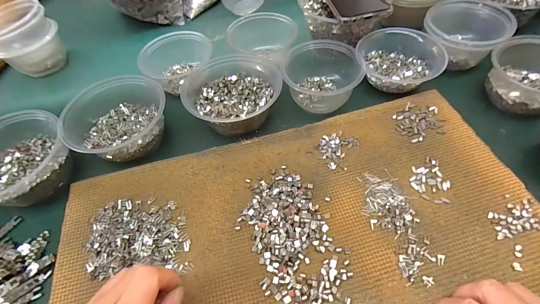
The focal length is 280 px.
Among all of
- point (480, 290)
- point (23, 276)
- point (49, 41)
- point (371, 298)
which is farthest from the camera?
point (49, 41)

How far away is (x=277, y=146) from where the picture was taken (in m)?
0.382

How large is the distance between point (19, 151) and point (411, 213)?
0.515 meters

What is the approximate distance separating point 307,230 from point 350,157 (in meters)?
0.114

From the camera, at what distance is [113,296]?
20.5 cm

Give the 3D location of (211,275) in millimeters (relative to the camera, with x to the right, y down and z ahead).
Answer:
(-60, 128, 289)

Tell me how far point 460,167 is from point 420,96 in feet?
0.397

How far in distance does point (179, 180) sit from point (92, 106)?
16.8 cm

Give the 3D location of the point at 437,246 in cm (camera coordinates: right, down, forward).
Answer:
(17.3, 9.8, 28.7)

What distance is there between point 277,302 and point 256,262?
0.044 m

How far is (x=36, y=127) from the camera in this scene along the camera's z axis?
16.78 inches

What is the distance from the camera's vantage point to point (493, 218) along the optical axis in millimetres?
298

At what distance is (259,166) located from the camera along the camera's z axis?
369mm

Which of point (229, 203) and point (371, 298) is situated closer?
point (371, 298)

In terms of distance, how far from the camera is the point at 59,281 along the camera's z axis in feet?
0.972

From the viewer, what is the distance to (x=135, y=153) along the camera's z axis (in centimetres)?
36.9

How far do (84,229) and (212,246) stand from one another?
0.158 m

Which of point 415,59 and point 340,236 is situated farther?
point 415,59

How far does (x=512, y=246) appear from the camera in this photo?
0.280 m

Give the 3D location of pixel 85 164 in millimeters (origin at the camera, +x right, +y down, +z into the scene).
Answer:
(-262, 18, 396)

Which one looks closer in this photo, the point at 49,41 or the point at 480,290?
the point at 480,290

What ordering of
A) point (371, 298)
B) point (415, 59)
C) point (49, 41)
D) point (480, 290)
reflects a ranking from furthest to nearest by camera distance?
point (49, 41), point (415, 59), point (371, 298), point (480, 290)

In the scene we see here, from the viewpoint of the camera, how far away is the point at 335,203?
32.5cm
